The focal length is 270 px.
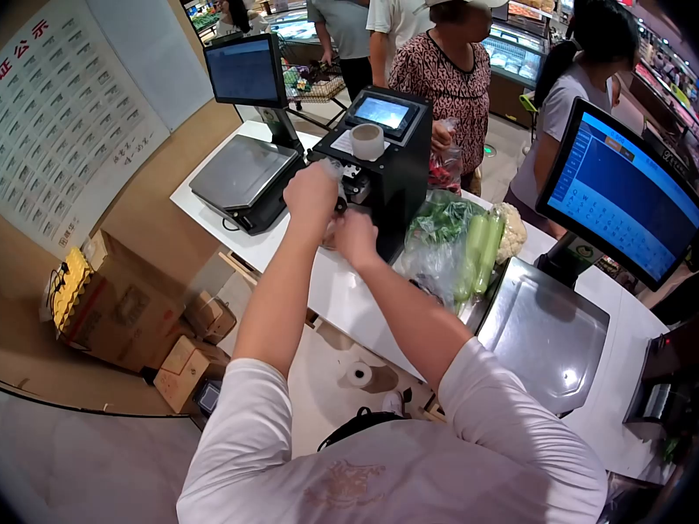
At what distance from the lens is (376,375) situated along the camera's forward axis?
131.6 cm

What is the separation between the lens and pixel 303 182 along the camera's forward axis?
1.287 ft

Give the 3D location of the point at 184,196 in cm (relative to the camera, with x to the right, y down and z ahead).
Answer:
(-74.3, -29.5, 102.2)

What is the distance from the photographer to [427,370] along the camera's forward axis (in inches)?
13.03

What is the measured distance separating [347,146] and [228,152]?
62.7 centimetres

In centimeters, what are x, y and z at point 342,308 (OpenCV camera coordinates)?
(-1.9, 12.8, 73.8)

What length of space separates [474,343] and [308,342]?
1351mm

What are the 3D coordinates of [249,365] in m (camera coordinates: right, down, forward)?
(-0.125, 0.132, 0.305)

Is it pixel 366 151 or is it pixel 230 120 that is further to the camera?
pixel 230 120

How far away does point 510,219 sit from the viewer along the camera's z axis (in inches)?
25.45

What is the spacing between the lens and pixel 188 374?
1.12 metres

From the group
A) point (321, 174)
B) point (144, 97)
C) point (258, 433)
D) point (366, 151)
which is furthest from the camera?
point (144, 97)

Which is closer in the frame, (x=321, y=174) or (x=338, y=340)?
(x=321, y=174)

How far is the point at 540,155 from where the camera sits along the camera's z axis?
23.45 inches

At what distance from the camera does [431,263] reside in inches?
26.63

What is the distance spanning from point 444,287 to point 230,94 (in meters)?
1.27

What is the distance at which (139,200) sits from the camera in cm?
89.5

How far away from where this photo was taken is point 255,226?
85.3 centimetres

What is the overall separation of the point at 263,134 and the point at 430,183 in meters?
0.76

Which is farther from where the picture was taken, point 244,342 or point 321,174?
point 321,174

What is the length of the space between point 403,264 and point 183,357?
1.20 metres

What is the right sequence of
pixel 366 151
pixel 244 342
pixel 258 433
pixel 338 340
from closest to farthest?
pixel 258 433, pixel 244 342, pixel 366 151, pixel 338 340

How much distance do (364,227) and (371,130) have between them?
0.562ft
